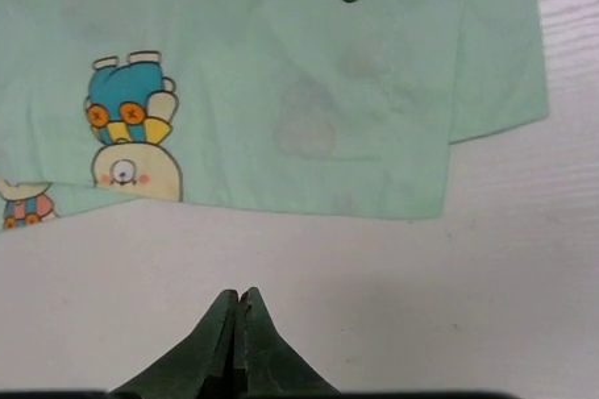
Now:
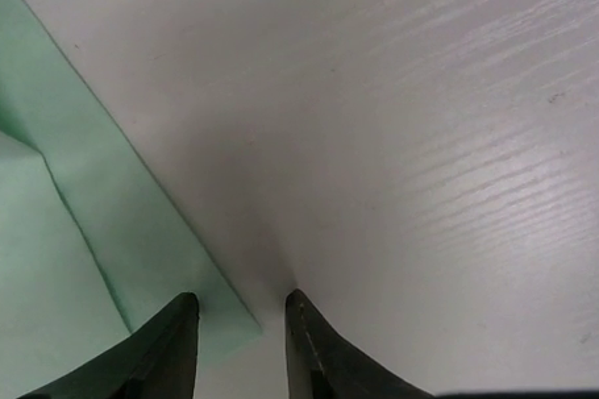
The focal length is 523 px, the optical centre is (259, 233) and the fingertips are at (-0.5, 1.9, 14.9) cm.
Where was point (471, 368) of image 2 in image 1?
out of view
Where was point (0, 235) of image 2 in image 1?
out of view
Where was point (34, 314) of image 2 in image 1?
[392, 61]
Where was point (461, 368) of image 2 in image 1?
out of view
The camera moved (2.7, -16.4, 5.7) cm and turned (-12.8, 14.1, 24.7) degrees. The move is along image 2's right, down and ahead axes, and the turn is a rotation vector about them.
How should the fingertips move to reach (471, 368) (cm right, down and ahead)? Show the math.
Same point in image 1: out of view, so can't triangulate
Depth by eye: about 15.6 cm
Right of the camera = (x - centre x) * depth / focal length = (471 - 259) * 15.6 / 523 = 6.3 cm
Down from the camera = (y - centre y) * depth / focal length = (368 - 233) * 15.6 / 523 = 4.0 cm
Offset = (right, down, depth) - fingertips = (6.3, 4.0, 15.6) - (-0.5, 1.9, 14.9) = (6.8, 2.1, 0.7) cm
Would closing now pinch that exact spot? no
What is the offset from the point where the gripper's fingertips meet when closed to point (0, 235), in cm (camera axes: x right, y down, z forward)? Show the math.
Same point in image 1: out of view, so can't triangulate
Depth by eye: about 15.1 cm
Right of the camera = (x - centre x) * depth / focal length = (0 - 259) * 15.1 / 523 = -7.5 cm
Down from the camera = (y - centre y) * depth / focal length = (235 - 233) * 15.1 / 523 = 0.1 cm
Offset = (right, down, depth) - fingertips = (-7.5, 0.1, 15.1) - (-0.5, 1.9, 14.9) = (-7.0, -1.8, 0.2) cm
Would closing now pinch that exact spot? no
